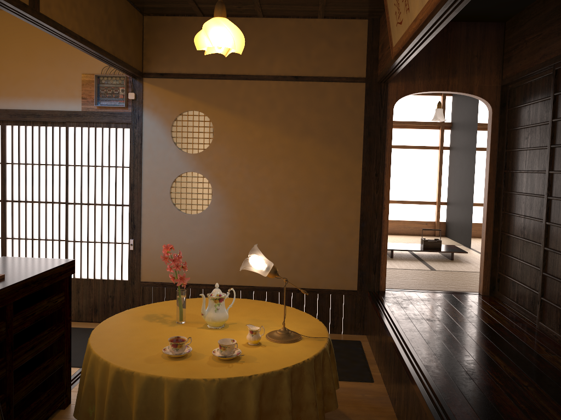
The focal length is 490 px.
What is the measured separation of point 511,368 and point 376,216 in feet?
6.50

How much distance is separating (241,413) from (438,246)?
515cm

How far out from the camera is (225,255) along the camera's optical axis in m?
4.77

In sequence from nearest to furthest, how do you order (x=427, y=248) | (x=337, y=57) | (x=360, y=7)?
(x=360, y=7), (x=337, y=57), (x=427, y=248)

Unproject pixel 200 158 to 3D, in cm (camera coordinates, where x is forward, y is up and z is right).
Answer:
(473, 37, -78)

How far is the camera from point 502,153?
458 centimetres

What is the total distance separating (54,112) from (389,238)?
5.67m

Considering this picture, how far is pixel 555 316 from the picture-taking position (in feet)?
11.5

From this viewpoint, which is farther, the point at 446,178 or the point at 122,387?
the point at 446,178

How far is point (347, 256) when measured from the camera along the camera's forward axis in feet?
15.5

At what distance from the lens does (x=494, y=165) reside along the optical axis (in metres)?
4.60

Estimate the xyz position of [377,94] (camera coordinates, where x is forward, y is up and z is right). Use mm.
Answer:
(4604, 960, 922)

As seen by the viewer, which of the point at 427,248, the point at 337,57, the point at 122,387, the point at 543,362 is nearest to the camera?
the point at 122,387

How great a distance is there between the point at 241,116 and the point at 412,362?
2735 mm

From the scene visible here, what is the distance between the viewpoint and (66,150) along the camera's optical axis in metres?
4.80

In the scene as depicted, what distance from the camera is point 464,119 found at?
7977 millimetres

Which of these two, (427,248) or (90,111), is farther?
(427,248)

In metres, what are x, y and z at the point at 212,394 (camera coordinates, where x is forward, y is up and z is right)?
(2.08, -0.85, -0.29)

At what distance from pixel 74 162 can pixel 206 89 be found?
1493 millimetres

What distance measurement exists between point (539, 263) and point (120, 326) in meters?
3.16

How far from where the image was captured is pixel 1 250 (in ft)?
16.2

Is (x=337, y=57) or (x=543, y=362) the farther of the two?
(x=337, y=57)

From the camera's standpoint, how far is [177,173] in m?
4.75
